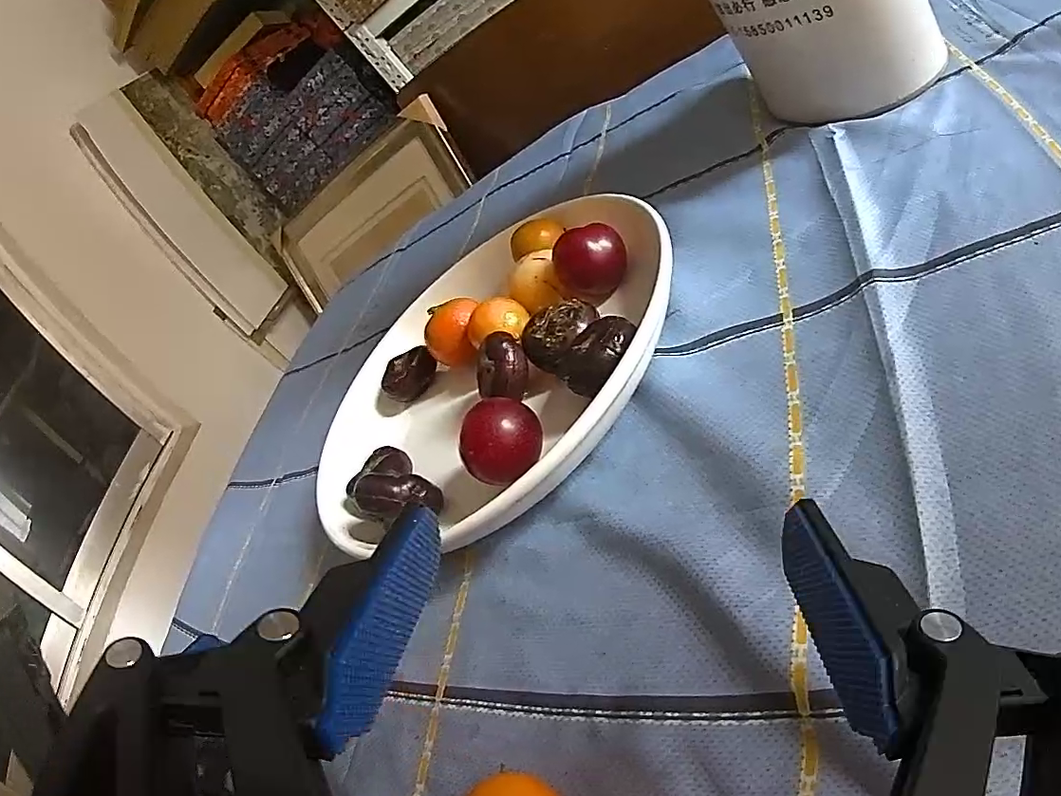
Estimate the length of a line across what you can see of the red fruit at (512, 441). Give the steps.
True span ≈ 3.6 cm
Endpoints: (459, 441), (542, 441)
Span in the image = 542 - 459 = 83 px
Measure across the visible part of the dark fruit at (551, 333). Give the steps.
True span ≈ 3.9 cm
Endpoints: (531, 362), (577, 300)
Span in the image = √((577 - 531)² + (362 - 300)²) = 77 px
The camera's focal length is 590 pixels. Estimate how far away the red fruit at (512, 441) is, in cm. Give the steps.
Depth = focal length × true span / span in the image = 590 × 3.6 / 83 = 25.6 cm
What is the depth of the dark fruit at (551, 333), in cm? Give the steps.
Depth = focal length × true span / span in the image = 590 × 3.9 / 77 = 29.9 cm
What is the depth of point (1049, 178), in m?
0.20
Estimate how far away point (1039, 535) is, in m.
0.13
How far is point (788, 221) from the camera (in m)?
0.29
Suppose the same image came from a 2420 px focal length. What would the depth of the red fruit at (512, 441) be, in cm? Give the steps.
Depth = focal length × true span / span in the image = 2420 × 3.6 / 83 = 105.0 cm
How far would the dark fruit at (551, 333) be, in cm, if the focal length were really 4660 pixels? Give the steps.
Depth = focal length × true span / span in the image = 4660 × 3.9 / 77 = 236.0 cm
